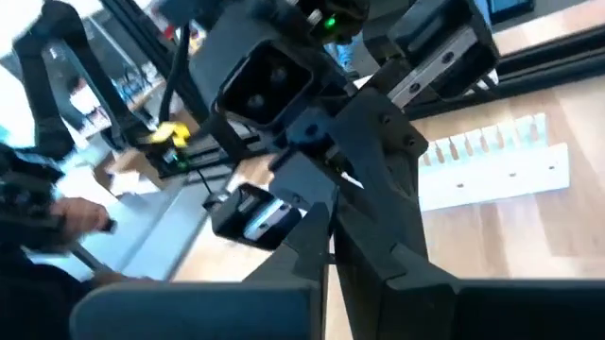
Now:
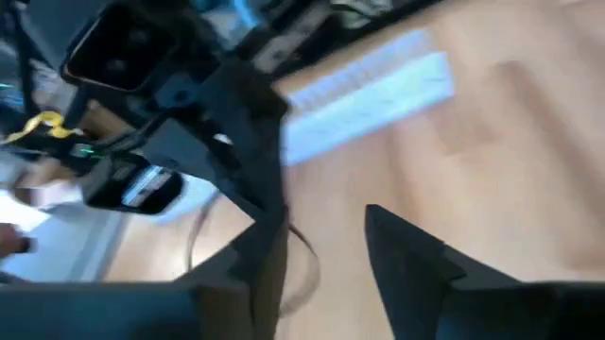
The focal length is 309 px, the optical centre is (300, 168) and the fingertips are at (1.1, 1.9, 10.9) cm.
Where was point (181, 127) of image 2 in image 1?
[310, 162]
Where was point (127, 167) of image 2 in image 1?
[251, 200]
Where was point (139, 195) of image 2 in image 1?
[259, 228]
